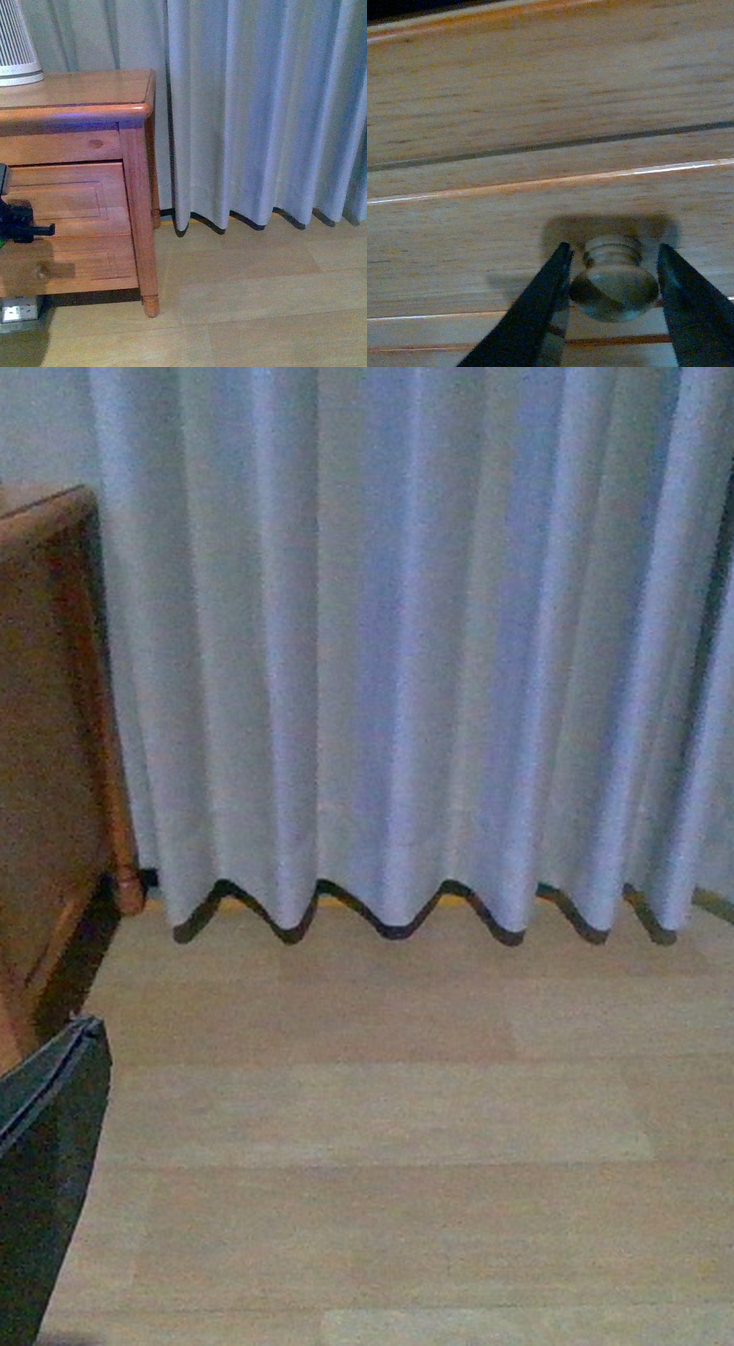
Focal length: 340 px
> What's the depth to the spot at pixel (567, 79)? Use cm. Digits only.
6.9
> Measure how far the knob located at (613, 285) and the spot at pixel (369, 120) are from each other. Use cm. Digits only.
7.1
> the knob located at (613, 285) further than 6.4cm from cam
yes
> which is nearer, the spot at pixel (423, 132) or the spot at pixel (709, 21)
spot at pixel (709, 21)
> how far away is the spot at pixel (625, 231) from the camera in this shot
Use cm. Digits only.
9.8
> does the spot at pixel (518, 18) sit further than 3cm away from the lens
yes
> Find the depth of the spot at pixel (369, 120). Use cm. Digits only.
8.1
